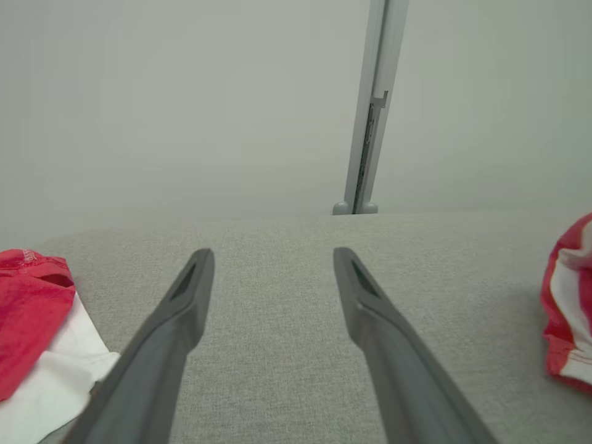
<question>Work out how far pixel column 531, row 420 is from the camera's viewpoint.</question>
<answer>Approximately 7.5 in</answer>
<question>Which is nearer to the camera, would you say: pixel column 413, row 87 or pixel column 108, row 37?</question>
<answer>Pixel column 108, row 37</answer>
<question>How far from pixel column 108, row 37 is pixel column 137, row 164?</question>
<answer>Approximately 9.9 in</answer>
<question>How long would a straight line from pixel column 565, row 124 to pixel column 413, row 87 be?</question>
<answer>Approximately 16.7 in</answer>
